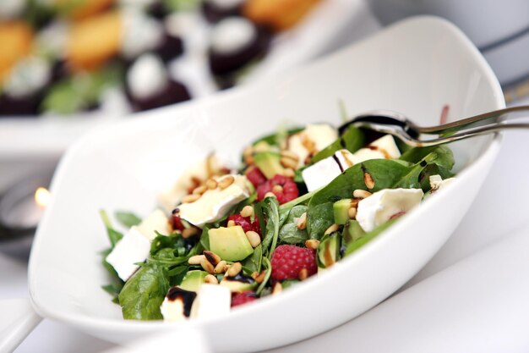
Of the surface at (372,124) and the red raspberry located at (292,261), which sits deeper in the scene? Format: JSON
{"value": "surface at (372,124)"}
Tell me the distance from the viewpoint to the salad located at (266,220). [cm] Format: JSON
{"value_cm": 48.9}
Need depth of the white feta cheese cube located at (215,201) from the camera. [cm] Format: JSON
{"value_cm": 50.7}
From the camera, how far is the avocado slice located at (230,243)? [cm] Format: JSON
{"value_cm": 47.5}
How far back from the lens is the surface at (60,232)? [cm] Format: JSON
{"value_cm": 52.4}
